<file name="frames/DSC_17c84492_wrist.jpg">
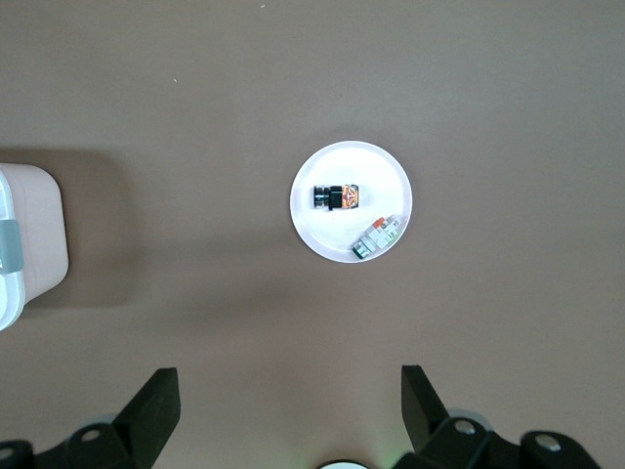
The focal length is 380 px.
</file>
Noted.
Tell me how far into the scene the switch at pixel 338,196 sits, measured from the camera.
55.9 cm
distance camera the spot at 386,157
56.9 cm
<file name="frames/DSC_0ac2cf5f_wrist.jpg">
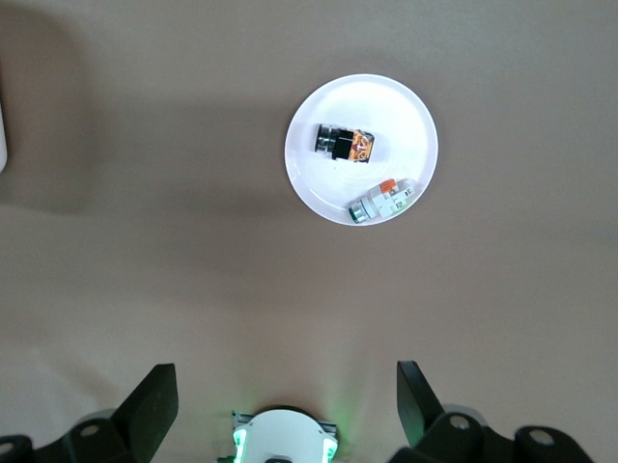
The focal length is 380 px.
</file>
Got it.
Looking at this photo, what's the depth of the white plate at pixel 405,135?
45.6 cm
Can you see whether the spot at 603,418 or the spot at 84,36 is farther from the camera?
the spot at 603,418
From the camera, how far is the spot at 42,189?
51.8 cm
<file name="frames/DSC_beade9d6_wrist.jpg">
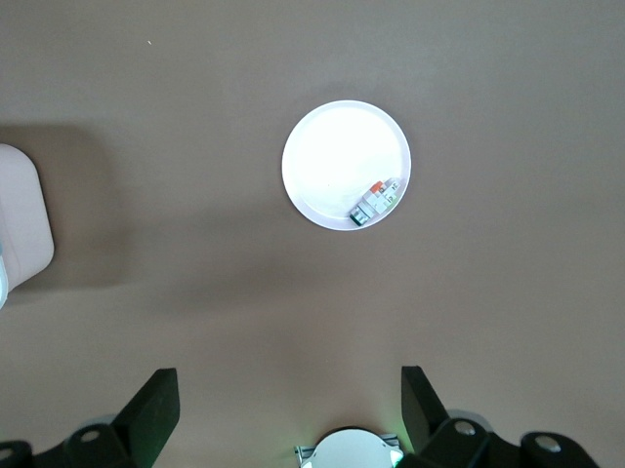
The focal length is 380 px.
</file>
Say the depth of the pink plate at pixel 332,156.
55.2 cm
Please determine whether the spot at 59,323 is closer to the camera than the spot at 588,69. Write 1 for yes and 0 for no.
0
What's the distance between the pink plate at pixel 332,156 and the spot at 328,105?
7.1 cm
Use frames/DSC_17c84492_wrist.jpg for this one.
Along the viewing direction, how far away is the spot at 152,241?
60.7 cm
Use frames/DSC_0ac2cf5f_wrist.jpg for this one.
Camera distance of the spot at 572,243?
50.0 cm
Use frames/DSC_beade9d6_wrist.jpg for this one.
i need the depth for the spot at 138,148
55.1 cm
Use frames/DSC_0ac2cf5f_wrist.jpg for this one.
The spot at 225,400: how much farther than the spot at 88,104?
19.3 cm
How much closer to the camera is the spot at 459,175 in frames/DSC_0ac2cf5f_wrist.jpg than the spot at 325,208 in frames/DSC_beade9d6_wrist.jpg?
9.7 cm
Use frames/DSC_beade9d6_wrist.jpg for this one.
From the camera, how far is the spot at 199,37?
51.3 cm
